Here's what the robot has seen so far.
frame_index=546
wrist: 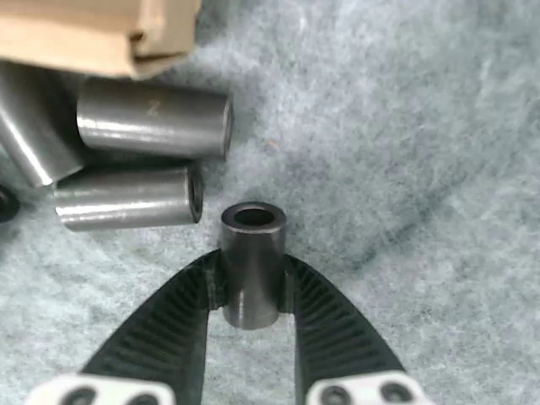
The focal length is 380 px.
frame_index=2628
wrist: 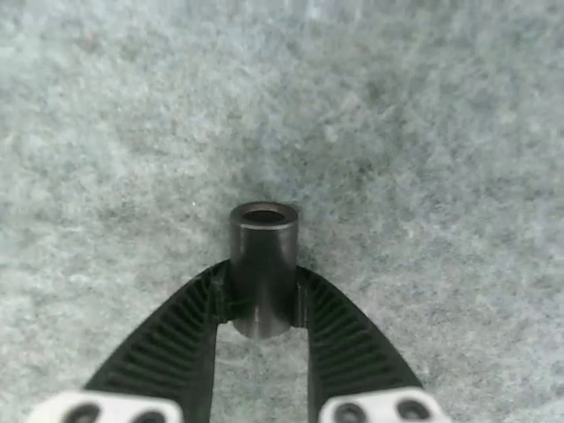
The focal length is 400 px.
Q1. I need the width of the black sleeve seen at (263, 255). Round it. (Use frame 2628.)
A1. That'd be about 2cm.

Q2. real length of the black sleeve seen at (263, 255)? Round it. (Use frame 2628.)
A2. It measures roughly 4cm.

